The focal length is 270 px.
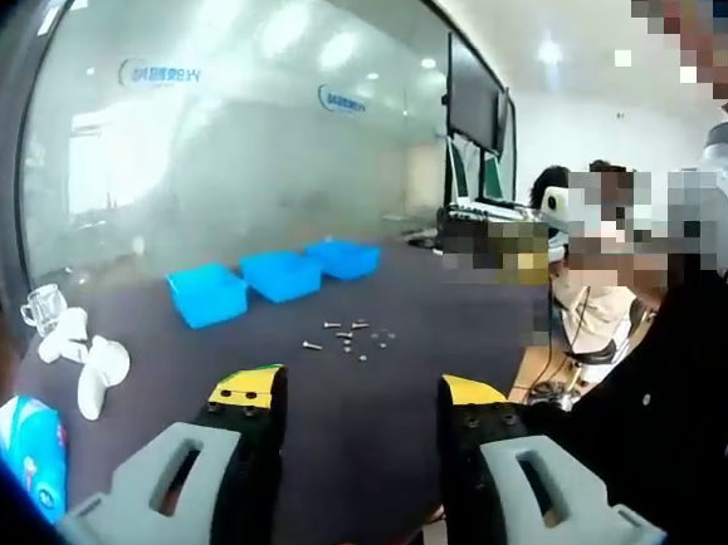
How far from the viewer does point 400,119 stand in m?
1.09

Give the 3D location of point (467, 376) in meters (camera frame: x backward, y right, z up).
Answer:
(-0.290, 0.125, -0.127)

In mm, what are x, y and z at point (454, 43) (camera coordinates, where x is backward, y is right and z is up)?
(-620, 313, 784)

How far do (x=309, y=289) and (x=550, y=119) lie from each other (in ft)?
12.05

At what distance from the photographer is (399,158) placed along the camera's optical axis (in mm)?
1151

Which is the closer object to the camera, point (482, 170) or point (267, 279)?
point (267, 279)

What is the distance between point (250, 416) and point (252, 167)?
74.2 cm

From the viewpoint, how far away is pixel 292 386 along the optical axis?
26.9cm

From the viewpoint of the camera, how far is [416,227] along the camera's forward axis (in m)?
1.40

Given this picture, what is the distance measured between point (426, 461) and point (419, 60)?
5.209 ft

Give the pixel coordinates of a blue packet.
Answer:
[27,452]

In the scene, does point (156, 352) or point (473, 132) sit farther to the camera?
point (473, 132)

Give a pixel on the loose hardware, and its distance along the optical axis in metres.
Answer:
(350, 334), 0.380 metres

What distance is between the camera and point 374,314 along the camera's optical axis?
44.3cm

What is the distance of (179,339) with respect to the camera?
12.51 inches

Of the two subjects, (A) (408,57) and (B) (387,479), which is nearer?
(B) (387,479)

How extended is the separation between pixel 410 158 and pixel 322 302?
1.00 meters

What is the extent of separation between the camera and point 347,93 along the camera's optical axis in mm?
826

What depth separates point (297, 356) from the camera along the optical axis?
323mm
